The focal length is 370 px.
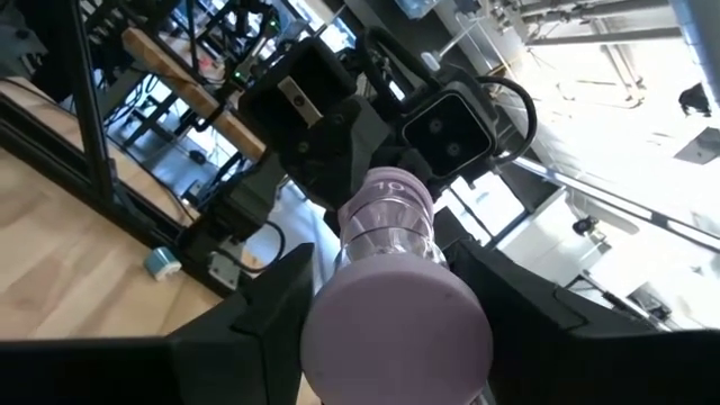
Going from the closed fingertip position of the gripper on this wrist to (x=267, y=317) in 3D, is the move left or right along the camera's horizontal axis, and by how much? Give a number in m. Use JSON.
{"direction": "left", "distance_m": 0.027}

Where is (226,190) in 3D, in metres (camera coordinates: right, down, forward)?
(-0.181, -0.012, 0.505)

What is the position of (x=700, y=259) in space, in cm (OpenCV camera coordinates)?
(334.0, 58.4, 353.9)

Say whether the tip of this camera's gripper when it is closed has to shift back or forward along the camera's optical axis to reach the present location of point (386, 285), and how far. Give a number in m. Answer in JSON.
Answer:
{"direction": "back", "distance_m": 0.032}

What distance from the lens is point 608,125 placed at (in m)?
3.42

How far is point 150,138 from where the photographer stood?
2.57 metres

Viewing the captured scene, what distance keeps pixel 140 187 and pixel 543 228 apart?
4.95 metres

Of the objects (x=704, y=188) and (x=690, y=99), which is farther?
(x=704, y=188)

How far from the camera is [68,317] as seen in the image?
35.0 cm

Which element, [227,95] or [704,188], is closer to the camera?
[227,95]

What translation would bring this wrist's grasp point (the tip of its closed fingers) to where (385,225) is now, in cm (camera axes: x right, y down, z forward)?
(-0.2, -1.1, 0.3)

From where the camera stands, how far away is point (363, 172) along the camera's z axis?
15.9cm

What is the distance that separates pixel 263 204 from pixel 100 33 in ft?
4.25

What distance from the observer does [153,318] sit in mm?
430

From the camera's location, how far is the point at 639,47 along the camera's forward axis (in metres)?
2.65

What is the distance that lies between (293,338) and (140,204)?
556 millimetres

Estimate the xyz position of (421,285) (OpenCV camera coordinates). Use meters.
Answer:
(0.013, 0.018, 0.077)

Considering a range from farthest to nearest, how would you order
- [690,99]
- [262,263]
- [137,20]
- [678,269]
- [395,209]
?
[678,269] > [690,99] > [137,20] > [262,263] > [395,209]

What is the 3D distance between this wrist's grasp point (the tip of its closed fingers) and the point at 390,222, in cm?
1.3

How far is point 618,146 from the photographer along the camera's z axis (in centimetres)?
350.3

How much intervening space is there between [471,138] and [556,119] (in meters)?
4.46

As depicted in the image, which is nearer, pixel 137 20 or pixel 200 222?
pixel 200 222

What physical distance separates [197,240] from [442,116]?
43.1 cm

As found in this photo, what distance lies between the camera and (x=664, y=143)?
2989mm

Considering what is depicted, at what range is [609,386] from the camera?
5.0cm

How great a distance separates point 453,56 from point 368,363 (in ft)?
14.92

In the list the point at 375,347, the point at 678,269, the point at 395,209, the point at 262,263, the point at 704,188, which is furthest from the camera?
the point at 678,269
